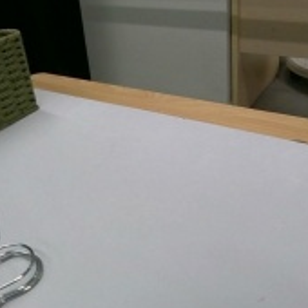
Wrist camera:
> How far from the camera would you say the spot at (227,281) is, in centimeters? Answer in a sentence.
The distance from the camera to the spot at (227,281) comes out to 30.3 cm.
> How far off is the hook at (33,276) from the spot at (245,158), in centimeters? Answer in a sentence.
Measured in 3D, the distance from the spot at (245,158) to the hook at (33,276) is 24.8 cm.
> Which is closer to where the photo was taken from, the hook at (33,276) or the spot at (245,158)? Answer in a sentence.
In this photo, of the hook at (33,276) and the spot at (245,158), the one closer to the camera is the hook at (33,276).
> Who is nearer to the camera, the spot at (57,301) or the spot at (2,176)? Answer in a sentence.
Between the spot at (57,301) and the spot at (2,176), the one that comes first in depth is the spot at (57,301).
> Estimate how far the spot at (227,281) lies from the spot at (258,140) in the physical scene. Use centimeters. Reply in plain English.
Straight-line distance, the spot at (258,140) to the spot at (227,281): 20.8 cm.
